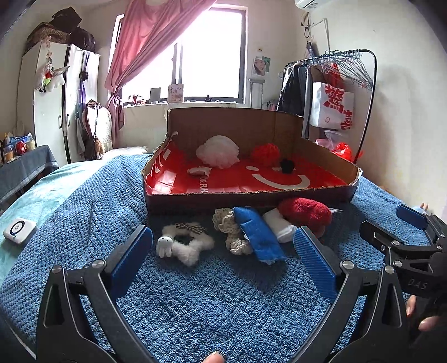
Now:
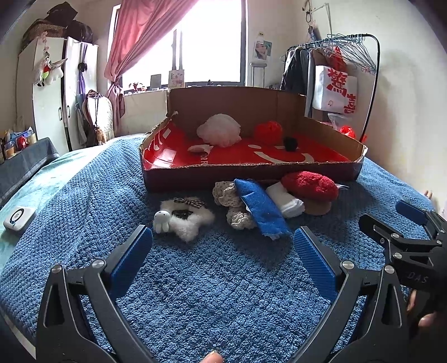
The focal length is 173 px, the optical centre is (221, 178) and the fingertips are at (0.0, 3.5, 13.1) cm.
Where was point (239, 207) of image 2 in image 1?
[238, 234]
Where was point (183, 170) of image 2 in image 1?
[185, 197]
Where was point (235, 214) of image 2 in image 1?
[233, 241]
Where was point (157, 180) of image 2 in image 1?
[159, 205]
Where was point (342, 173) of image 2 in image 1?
[337, 196]
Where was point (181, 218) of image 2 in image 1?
[183, 243]
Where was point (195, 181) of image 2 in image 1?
[196, 206]
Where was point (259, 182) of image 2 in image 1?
[257, 209]
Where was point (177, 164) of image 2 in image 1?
[177, 187]
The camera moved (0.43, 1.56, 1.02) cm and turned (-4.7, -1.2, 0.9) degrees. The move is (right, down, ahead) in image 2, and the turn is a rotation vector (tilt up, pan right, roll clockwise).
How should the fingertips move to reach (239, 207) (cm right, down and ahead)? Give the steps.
Match in image 1: (238, 234)
Lens distortion: too large to triangulate
Depth ≈ 17.3 cm
Right of the camera = (x − centre x) × depth ÷ focal length = (239 − 221) × 17.3 ÷ 173 = 1.8 cm
Down from the camera = (y − centre y) × depth ÷ focal length = (207 − 178) × 17.3 ÷ 173 = 2.9 cm
Offset = (right, down, depth) − fingertips = (1.8, 2.9, 17.3) − (0.0, 3.5, 13.1) = (1.8, -0.6, 4.2) cm
Between the fingers? no
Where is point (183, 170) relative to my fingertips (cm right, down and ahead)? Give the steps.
Match in image 1: (185, 197)
Lens distortion: small
Without the rotation = (185, 197) rotated by (4.7, 1.2, -0.9) degrees = (189, 183)
Shift in y = 183 − 170 = 13 px
Pixels from centre = 183 − 178 = 5 px
Depth = (focal length × move down − pixels from centre × move ahead) ÷ shift = (173 × 1.56 − 5 × 1.02) ÷ 13 = (269.88 − 5.1) ÷ 13 = 264.78 ÷ 13 = 20.4 cm
Right of the camera = (x − centre x) × depth ÷ focal length = (183 − 221) × 20.4 ÷ 173 = -4.5 cm
Down from the camera = (y − centre y) × depth ÷ focal length = (170 − 178) × 20.4 ÷ 173 = -0.9 cm
Offset = (right, down, depth) − fingertips = (-4.5, -0.9, 20.4) − (0.0, 3.5, 13.1) = (-4.5, -4.4, 7.3) cm
Between the fingers? no
